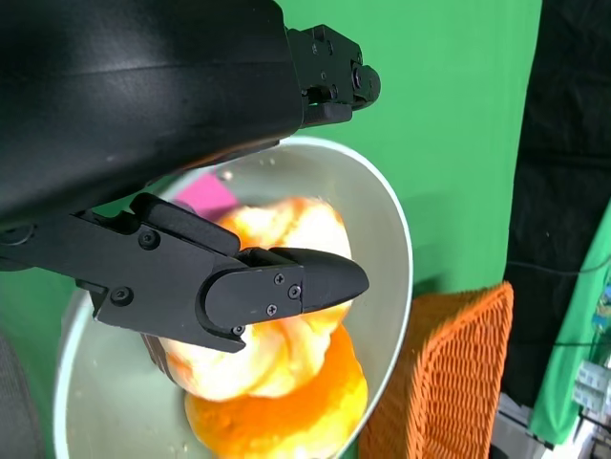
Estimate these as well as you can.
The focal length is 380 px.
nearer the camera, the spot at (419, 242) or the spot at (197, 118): The spot at (197, 118)
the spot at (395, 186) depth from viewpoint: 372mm
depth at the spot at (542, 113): 730mm
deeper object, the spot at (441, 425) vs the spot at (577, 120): The spot at (577, 120)
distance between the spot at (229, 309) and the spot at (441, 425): 490mm
